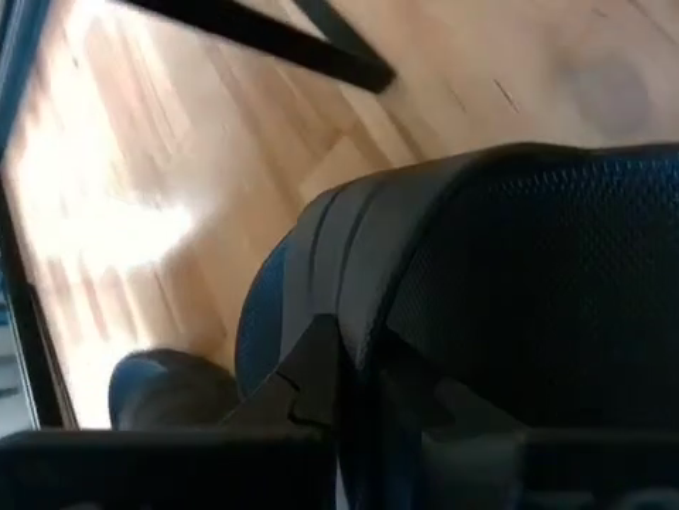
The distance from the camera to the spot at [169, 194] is 28.0 cm.
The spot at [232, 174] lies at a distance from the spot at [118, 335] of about 17.5 cm.
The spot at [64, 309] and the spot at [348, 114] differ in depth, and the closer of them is the spot at [348, 114].
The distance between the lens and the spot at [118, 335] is 33.1 cm.
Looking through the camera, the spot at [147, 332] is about 30.3 cm away.
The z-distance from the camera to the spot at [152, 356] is 28.6 cm.
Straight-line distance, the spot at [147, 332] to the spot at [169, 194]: 9.6 cm.
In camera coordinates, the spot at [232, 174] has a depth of 24.0 cm.
